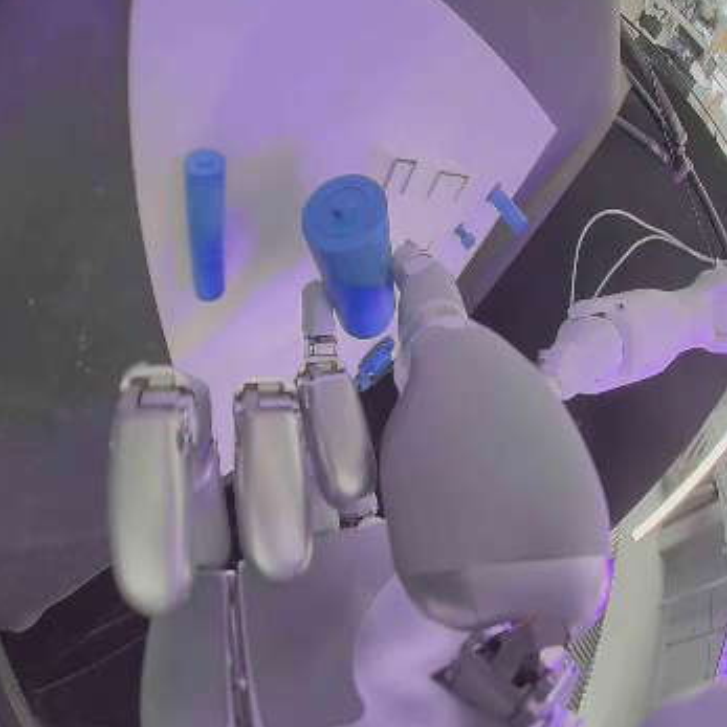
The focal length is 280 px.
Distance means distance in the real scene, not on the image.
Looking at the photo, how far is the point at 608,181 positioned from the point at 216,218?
78.5 cm

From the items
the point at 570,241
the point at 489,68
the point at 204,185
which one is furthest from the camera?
the point at 570,241

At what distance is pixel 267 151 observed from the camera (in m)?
0.097

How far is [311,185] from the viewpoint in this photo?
0.407ft

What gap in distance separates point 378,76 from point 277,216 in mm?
69

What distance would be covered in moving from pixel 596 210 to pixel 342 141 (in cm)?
70.8

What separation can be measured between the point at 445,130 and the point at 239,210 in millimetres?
130

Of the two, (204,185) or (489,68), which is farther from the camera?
(489,68)

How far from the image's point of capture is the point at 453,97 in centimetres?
13.2

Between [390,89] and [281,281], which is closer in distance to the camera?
[390,89]

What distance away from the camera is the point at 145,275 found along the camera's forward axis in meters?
0.101

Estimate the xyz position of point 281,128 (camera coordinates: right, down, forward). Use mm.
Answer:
(-33, -73, 94)

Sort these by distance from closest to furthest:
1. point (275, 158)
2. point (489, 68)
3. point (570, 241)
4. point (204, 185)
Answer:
point (204, 185), point (275, 158), point (489, 68), point (570, 241)

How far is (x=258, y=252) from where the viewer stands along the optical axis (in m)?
0.133

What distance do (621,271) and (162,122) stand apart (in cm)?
81.2

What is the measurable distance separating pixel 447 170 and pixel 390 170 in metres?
0.045

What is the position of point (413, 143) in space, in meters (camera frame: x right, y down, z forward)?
(0.028, -0.103, 0.144)

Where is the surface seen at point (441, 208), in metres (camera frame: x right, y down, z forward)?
(0.053, -0.086, 0.180)

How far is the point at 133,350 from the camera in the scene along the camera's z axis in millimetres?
120

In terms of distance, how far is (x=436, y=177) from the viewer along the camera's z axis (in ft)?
0.503

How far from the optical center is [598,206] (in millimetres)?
486

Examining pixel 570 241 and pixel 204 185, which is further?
pixel 570 241

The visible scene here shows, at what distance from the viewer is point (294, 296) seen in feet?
0.580
